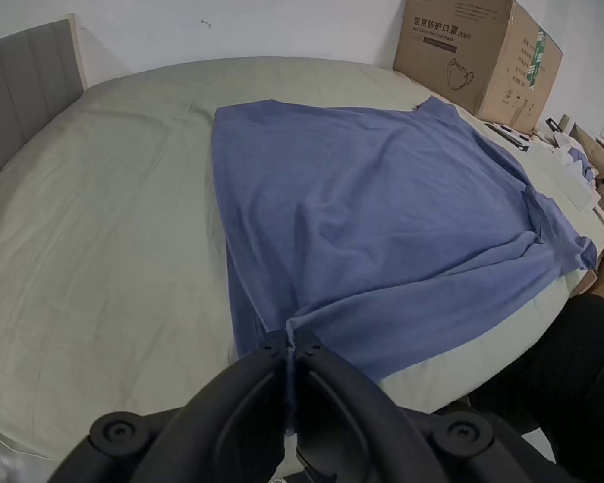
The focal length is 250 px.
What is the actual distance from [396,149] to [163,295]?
1.151 feet

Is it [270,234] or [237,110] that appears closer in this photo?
[270,234]

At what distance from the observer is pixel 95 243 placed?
0.195 meters

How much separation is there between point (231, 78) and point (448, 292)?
0.703 metres

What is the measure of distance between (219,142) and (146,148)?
0.120m

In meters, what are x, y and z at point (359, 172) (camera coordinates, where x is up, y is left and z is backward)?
(0.083, -0.070, -0.284)

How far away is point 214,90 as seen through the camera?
48.2cm

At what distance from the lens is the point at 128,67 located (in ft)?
2.262

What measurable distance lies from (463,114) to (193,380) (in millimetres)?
943

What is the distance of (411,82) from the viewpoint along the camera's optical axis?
811 millimetres

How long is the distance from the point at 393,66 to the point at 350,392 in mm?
1443

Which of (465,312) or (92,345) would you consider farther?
(465,312)

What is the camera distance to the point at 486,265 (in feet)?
0.685

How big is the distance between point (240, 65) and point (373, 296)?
2.841 feet

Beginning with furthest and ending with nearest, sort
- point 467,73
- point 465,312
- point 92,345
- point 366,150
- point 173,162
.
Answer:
point 467,73
point 366,150
point 173,162
point 465,312
point 92,345

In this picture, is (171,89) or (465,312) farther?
(171,89)

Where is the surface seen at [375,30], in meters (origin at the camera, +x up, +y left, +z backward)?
(1.009, -0.374, -0.858)

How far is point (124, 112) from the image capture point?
400 millimetres

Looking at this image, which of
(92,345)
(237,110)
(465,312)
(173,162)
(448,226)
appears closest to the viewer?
(92,345)

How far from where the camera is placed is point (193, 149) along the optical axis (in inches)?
12.11

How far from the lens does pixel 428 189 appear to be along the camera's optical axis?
0.285 m

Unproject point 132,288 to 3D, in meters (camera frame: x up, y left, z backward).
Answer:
(-0.042, 0.144, -0.175)

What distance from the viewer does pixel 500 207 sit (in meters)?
0.284
